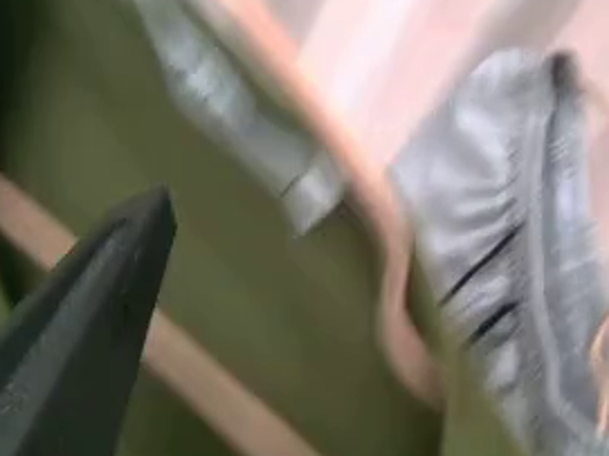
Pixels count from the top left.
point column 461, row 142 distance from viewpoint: 52.6 cm
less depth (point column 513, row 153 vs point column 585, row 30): point column 513, row 153
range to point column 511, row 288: 38.0 cm
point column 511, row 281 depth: 38.2 cm
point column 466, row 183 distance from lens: 50.2 cm
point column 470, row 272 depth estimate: 43.0 cm
